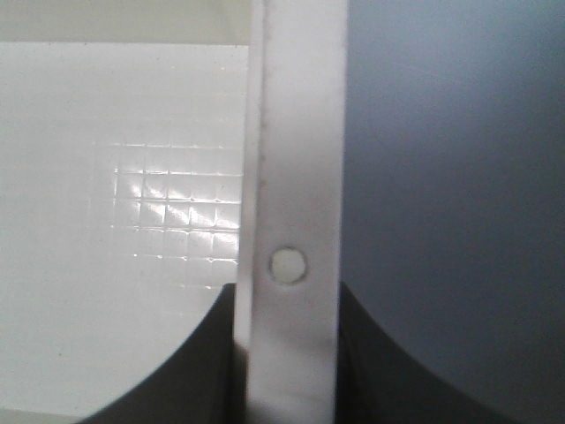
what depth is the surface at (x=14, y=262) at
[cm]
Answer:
30.5 cm.
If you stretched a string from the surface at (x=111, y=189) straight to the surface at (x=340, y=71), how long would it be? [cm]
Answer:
24.4 cm.
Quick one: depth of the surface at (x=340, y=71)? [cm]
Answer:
8.7 cm.
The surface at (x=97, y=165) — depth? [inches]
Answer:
11.7 in.
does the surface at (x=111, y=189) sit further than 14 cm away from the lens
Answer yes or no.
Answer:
Yes.
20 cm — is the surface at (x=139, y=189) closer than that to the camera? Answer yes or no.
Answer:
No.
